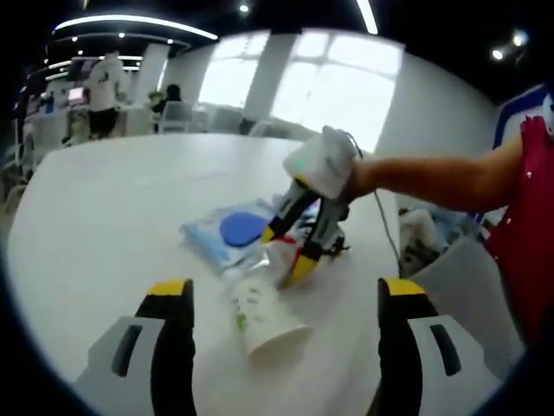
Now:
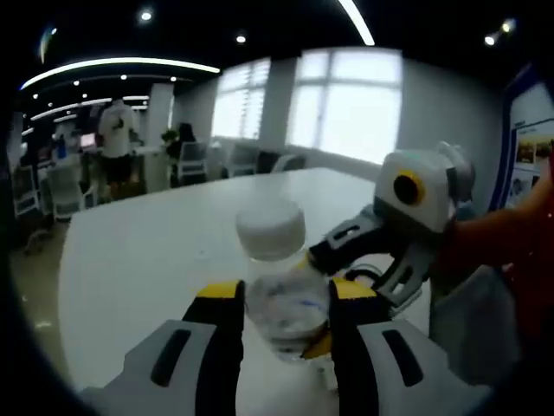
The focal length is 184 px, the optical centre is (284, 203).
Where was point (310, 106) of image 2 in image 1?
[302, 82]
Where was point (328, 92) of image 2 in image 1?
[322, 72]
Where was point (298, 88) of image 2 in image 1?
[292, 64]
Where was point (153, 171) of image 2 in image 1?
[135, 128]
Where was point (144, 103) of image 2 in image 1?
[137, 64]
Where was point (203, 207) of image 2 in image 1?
[169, 150]
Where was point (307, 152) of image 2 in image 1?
[292, 126]
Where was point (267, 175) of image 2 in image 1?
[242, 136]
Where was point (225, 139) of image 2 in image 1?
[211, 105]
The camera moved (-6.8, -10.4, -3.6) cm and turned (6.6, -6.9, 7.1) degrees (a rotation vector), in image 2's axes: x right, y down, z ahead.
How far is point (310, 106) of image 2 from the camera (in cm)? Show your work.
In image 1: (302, 82)
Lens distortion: too large to triangulate
Estimated depth ≈ 264.2 cm
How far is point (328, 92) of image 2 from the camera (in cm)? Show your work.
In image 1: (322, 72)
Lens distortion: too large to triangulate
Estimated depth ≈ 240.4 cm
